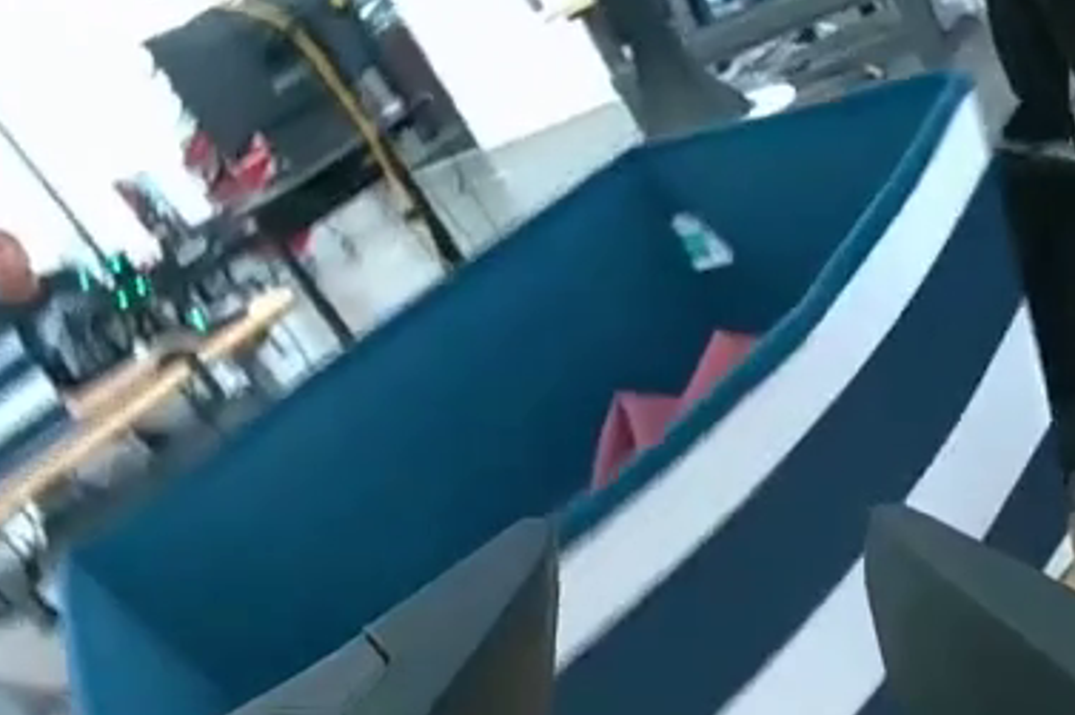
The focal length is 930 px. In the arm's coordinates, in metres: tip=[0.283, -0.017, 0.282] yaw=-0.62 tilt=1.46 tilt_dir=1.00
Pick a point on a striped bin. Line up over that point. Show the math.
Striped bin: at (643, 559)
Spot straight below the gripper: below the picture
Offset right in the picture ≈ -0.040 m
Offset up in the picture ≈ 0.115 m
Picture right, in the arm's axes = (cos(yaw), sin(yaw)) = (cos(-0.62), sin(-0.62)) = (0.814, -0.581)
Picture up, in the arm's axes = (-sin(yaw), cos(yaw)) = (0.581, 0.814)
Move = offset right * picture right + offset up * picture up = -0.040 * (0.814, -0.581) + 0.115 * (0.581, 0.814) = (0.034, 0.117) m
Goal = tip + move = (0.283, -0.017) + (0.034, 0.117) = (0.317, 0.100) m
Distance to move = sqrt(0.034^2 + 0.117^2) = 0.122 m
Lined up to begin with (within 0.02 m)? 0.122 >= 0.02, so no
